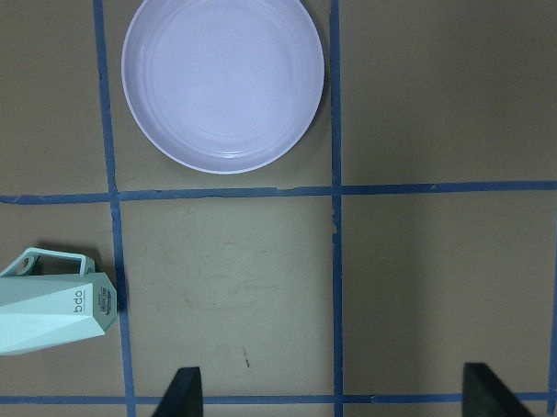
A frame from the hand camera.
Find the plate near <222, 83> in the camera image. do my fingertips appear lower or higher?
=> lower
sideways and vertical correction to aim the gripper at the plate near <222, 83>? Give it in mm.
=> 90 mm to the left, 167 mm up
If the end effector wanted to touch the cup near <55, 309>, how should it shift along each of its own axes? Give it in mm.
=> 248 mm to the left, 55 mm down, 246 mm forward
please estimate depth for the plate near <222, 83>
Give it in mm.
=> approximately 436 mm
